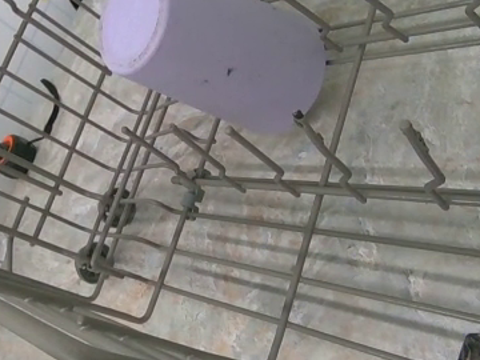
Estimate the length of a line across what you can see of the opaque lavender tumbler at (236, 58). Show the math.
Real size ≈ 14.5 cm
Opposite edges: (104, 10), (319, 89)
Size in the image = √((319 - 104)² + (89 - 10)²) = 229 px
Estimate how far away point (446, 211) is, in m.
0.284
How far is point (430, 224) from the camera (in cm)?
28.6
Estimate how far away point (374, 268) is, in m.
0.298
